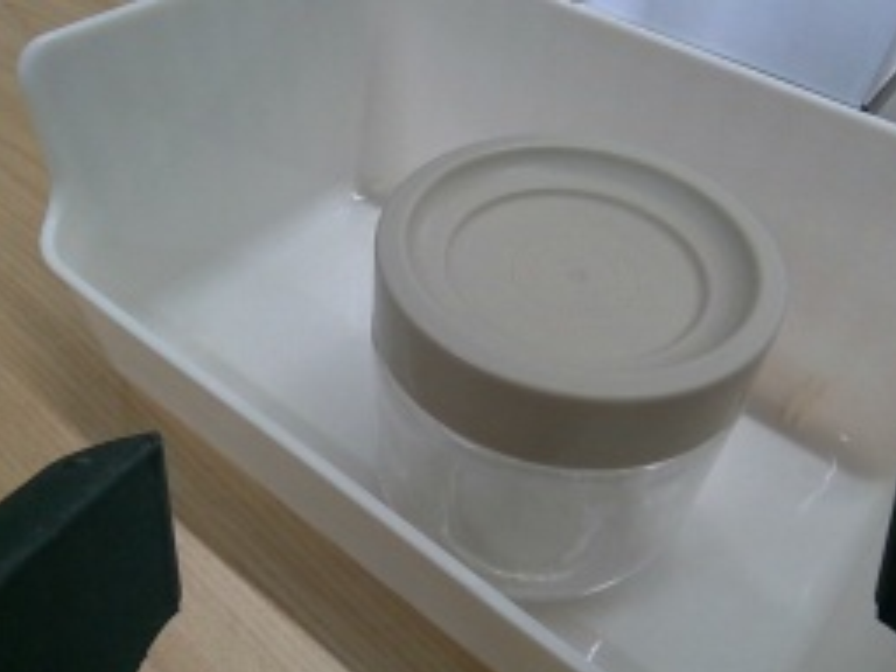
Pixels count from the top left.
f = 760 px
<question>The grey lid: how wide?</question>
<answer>2.8 inches.</answer>
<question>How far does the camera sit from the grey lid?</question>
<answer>5.6 inches.</answer>
